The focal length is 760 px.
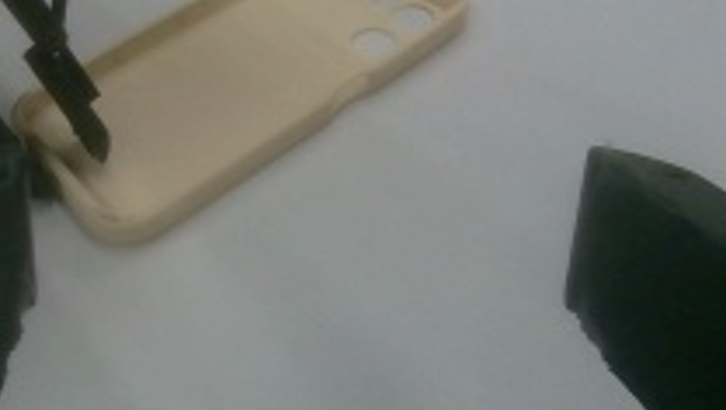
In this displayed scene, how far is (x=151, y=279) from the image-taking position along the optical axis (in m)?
0.224

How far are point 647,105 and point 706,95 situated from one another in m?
0.021

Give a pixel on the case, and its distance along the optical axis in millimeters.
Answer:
(262, 71), 280 millimeters

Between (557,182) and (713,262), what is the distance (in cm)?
17.1

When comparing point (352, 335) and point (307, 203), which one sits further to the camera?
point (307, 203)

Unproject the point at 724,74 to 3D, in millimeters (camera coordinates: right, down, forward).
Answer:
(124, -46, 284)

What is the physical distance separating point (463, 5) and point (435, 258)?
4.43 inches

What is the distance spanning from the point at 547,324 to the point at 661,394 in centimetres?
13.0

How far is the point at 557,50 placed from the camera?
0.291 meters

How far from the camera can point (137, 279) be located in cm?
22.3

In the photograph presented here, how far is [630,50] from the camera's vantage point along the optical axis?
11.47 inches

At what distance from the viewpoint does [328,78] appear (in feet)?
0.911

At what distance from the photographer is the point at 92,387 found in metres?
0.202

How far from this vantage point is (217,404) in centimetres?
20.2

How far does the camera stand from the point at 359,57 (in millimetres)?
286

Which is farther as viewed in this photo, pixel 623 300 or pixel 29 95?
pixel 29 95

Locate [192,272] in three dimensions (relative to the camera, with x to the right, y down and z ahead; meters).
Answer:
(-0.052, 0.021, 0.226)

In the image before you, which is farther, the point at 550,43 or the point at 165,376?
the point at 550,43
